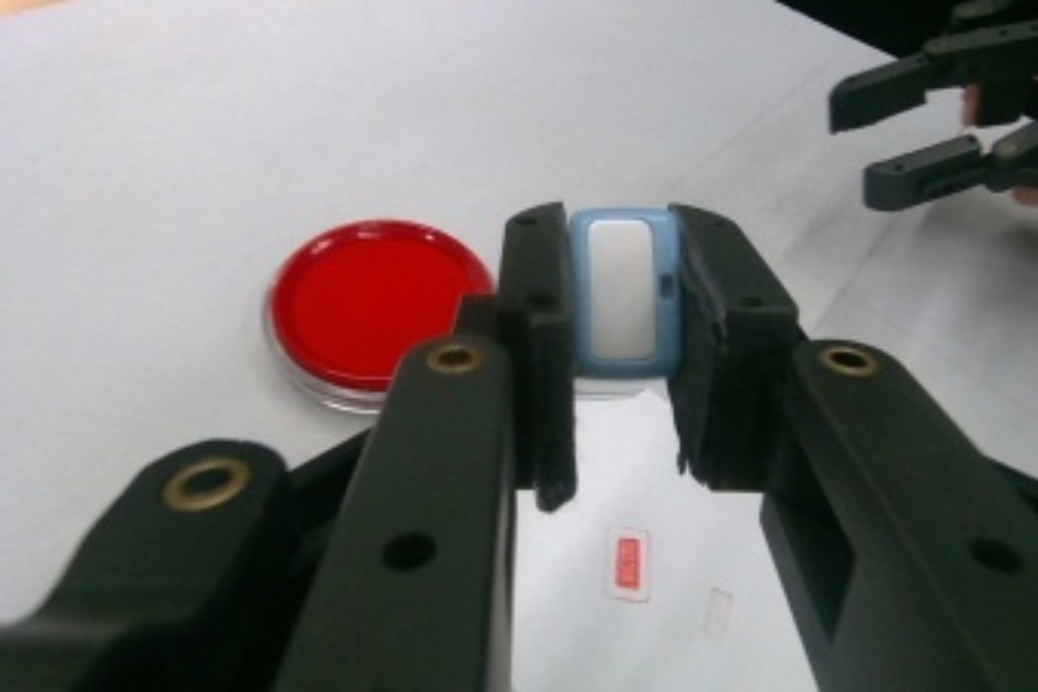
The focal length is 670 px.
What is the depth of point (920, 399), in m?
0.072
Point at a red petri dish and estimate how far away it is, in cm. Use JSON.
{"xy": [372, 286], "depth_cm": 23.6}
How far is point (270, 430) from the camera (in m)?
0.209
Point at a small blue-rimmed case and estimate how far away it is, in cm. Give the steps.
Location: (626, 246)
Edges: (624, 209), (624, 378)
Apparent span = 378 − 209 = 169 px
Physical span ≈ 2.6 cm
Distance = focal length × physical span ÷ apparent span = 670 × 2.6 ÷ 169 = 10.3 cm
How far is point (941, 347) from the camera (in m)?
0.283
